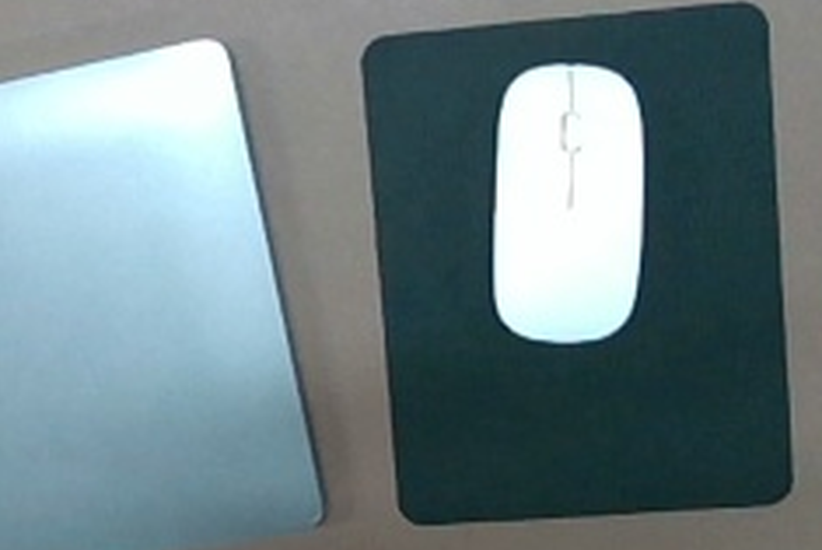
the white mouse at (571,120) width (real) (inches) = 2.3
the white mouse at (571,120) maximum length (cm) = 11.4
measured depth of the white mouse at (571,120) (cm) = 55.1
